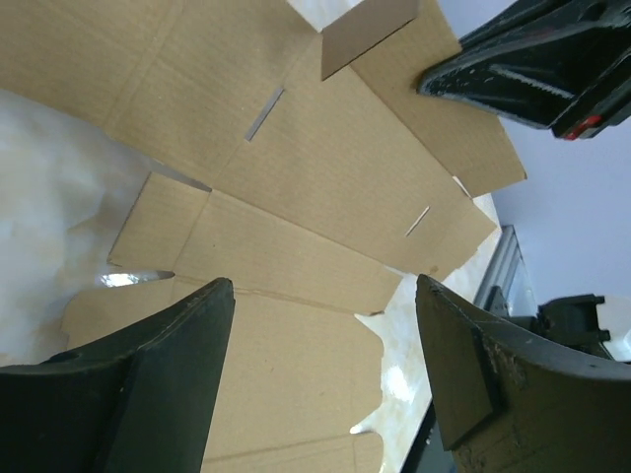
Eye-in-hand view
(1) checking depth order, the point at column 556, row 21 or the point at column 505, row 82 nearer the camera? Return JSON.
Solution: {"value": "point at column 556, row 21"}
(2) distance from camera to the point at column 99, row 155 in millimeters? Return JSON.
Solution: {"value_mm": 186}
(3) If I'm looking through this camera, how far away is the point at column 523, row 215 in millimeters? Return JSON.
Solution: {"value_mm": 768}
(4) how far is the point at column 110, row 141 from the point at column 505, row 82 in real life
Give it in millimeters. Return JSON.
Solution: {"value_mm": 206}
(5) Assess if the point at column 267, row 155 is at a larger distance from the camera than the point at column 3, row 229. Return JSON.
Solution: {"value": true}
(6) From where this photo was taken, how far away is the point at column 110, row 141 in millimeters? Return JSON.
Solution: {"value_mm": 192}
